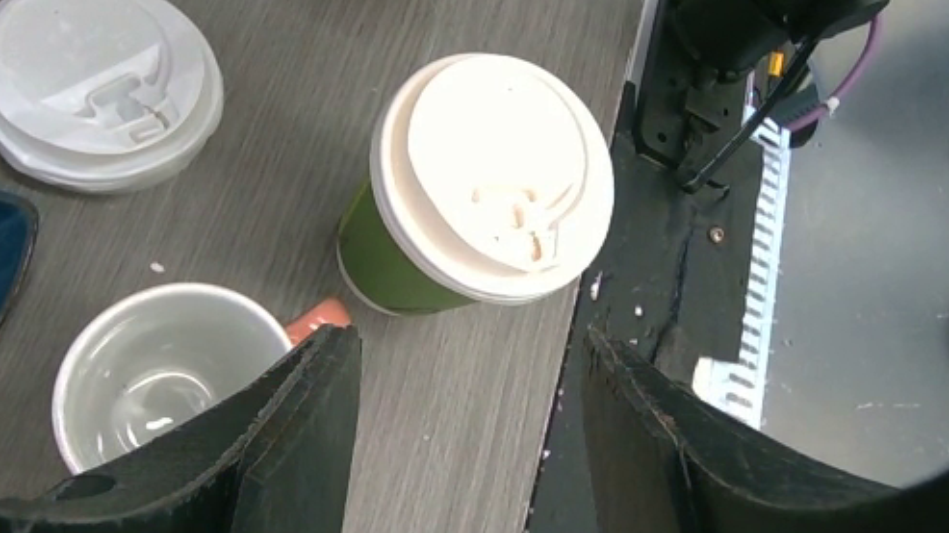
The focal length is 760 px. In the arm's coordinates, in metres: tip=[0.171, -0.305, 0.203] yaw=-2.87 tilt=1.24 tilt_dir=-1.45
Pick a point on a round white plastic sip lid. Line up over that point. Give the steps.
Round white plastic sip lid: pixel (95, 81)
Spot straight below the gripper: (290, 431)
Offset right in the image: about -0.091 m
Offset up in the image: about 0.124 m
Image right, in the arm's axes = (cos(yaw), sin(yaw)) = (cos(-2.87), sin(-2.87)) = (-0.963, -0.268)
Image up, in the arm's axes = (-sin(yaw), cos(yaw)) = (0.268, -0.963)
Move = offset right * image right + offset up * image up = -0.091 * (-0.963, -0.268) + 0.124 * (0.268, -0.963) = (0.121, -0.095) m
Target = tip + move = (0.171, -0.305) + (0.121, -0.095) = (0.292, -0.400) m
Length of the move = sqrt(0.121^2 + (-0.095)^2) = 0.154 m
Lined up already (within 0.02 m)? 0.154 >= 0.02, so no
